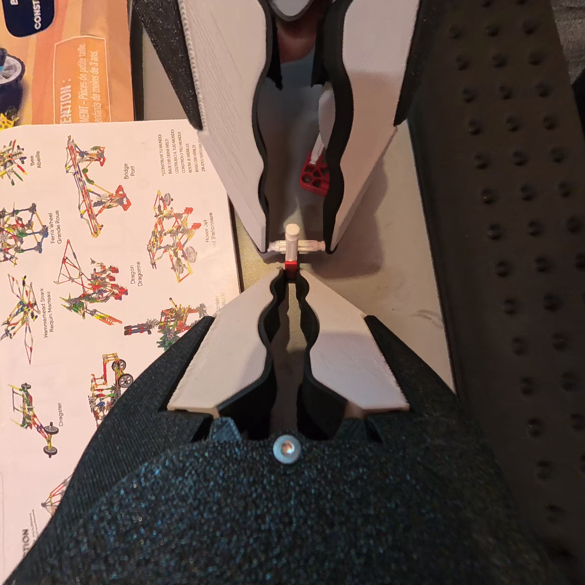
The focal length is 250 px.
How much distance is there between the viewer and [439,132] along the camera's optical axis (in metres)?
0.152

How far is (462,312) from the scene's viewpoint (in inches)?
5.71

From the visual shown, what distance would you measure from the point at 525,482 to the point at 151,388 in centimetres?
18.8

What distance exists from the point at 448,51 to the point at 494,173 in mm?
83

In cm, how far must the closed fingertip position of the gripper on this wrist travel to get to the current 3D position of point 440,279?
9.4

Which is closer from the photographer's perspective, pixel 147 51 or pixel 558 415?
pixel 558 415

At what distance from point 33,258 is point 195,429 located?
0.504 feet

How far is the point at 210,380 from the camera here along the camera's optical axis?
0.070 m

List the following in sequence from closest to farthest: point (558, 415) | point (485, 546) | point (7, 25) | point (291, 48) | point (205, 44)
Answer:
1. point (485, 546)
2. point (205, 44)
3. point (291, 48)
4. point (558, 415)
5. point (7, 25)

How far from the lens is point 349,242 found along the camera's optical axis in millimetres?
160

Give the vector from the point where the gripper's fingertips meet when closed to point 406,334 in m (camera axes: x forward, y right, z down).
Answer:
(0.004, 0.072, 0.042)

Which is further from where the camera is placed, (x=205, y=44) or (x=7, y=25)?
(x=7, y=25)

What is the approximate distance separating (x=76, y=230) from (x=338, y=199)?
145 mm

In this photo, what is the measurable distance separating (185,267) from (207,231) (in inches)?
0.99

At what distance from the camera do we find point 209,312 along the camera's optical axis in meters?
0.139

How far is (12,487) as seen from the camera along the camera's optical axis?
0.448 ft

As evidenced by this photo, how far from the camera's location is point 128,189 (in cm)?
14.2

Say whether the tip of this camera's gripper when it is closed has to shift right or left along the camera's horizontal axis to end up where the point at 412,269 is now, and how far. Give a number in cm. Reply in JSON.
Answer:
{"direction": "right", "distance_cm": 7.8}

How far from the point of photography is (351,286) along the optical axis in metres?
0.157

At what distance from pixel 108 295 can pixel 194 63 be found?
0.119m

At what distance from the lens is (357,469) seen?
4.8 cm

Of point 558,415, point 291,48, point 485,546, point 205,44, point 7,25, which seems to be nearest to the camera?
point 485,546

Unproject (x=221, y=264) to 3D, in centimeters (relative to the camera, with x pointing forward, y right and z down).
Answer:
(14.3, -4.1, -1.6)

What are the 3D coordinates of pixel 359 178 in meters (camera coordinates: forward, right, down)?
(0.108, 0.029, -0.050)

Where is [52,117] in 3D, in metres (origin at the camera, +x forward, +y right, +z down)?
(0.147, -0.144, -0.105)

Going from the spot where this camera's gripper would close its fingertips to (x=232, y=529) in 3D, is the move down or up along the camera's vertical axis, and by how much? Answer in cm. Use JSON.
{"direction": "down", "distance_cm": 5.5}
